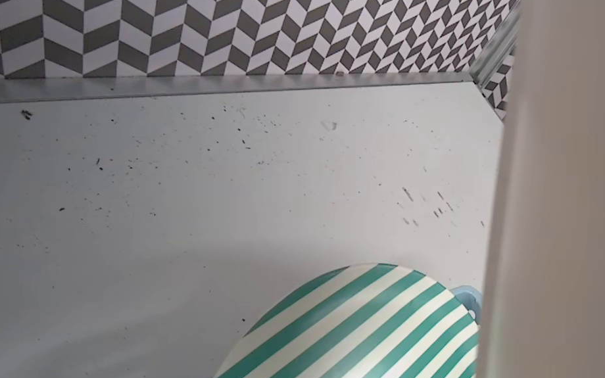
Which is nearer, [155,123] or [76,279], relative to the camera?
[76,279]

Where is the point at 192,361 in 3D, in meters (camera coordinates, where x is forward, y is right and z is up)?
(0.369, -0.077, -0.124)

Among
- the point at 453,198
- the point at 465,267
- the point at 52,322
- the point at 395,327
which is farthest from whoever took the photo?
the point at 453,198

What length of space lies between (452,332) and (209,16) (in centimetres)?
35.5

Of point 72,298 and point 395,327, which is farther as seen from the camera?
point 72,298

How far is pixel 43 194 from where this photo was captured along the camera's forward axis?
0.42 metres

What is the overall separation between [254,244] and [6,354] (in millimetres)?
181

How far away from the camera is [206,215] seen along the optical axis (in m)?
0.46

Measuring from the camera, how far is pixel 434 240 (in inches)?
21.04

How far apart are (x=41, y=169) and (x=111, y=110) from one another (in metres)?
0.08

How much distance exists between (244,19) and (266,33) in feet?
0.10

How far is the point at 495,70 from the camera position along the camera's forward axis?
78.1 cm

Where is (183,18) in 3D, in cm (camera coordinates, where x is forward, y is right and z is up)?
(47.3, -9.6, 14.1)

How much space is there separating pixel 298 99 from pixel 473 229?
278mm

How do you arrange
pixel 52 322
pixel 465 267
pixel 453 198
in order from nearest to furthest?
pixel 52 322, pixel 465 267, pixel 453 198

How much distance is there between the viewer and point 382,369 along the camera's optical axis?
12.15 inches

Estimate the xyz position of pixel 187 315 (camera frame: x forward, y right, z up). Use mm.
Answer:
(392, -84, -96)

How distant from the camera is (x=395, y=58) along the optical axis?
67.3 cm

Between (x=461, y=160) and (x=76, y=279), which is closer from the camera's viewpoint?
(x=76, y=279)

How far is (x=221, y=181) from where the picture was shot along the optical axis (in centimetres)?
48.3

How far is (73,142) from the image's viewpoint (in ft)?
1.49

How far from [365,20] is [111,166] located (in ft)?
1.05

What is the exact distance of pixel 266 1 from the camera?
0.49 m
